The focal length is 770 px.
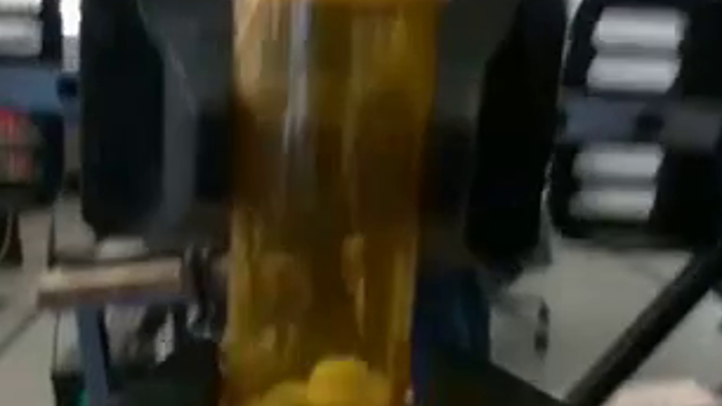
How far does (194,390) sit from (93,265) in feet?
5.67

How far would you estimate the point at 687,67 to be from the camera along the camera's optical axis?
16.6 cm

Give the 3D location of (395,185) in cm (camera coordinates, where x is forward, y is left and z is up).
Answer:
(9.7, -0.4, 0.2)

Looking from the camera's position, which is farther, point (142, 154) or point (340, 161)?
point (142, 154)

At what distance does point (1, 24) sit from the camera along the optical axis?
0.17 m

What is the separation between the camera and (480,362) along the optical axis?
0.326ft

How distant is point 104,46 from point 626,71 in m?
0.11

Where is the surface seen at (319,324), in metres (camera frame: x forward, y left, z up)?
(0.097, 0.006, -0.016)

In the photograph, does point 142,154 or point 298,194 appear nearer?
point 298,194

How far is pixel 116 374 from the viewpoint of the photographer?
168.9 cm

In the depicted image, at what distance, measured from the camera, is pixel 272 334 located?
0.10 m

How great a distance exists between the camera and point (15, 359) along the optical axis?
3.40 m

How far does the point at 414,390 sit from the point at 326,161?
37 mm

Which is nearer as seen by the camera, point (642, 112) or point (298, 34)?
point (298, 34)

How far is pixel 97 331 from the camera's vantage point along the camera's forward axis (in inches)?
62.78

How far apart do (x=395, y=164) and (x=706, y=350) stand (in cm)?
293.6

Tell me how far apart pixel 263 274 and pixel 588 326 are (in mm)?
3508

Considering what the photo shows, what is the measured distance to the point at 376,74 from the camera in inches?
3.72

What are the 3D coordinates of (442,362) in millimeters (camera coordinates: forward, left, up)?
(100, -10, -21)

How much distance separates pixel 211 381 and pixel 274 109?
0.03 metres

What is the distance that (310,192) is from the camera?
0.316ft
